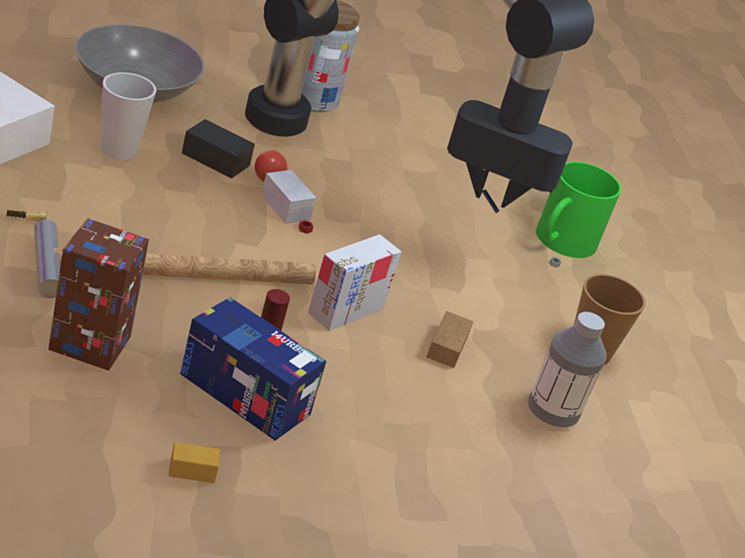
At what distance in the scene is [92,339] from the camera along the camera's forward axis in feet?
4.756

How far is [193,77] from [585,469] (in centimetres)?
79.5

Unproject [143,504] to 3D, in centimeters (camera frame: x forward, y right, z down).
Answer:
(133.2, -21.6, 21.2)

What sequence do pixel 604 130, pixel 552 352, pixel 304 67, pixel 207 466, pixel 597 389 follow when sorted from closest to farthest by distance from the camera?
1. pixel 207 466
2. pixel 552 352
3. pixel 597 389
4. pixel 304 67
5. pixel 604 130

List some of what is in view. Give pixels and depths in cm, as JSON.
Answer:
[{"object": "nut", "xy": [306, 226], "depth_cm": 175.8}, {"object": "hammer", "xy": [171, 265], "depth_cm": 160.6}]

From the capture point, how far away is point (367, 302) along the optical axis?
64.44 inches

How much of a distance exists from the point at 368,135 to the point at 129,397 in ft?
2.246

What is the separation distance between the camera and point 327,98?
6.554 ft

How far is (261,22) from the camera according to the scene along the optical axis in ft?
7.212

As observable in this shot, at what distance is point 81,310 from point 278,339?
0.660 feet

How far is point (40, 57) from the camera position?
1.946 meters

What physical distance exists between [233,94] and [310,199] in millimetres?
307

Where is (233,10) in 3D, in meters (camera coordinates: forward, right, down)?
(2.207, -0.216, -0.420)

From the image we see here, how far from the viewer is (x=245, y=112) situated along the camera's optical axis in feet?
6.385

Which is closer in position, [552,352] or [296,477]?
[296,477]

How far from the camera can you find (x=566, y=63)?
235.1 centimetres

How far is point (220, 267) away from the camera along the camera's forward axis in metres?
1.624

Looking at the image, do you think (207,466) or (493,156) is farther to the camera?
(493,156)
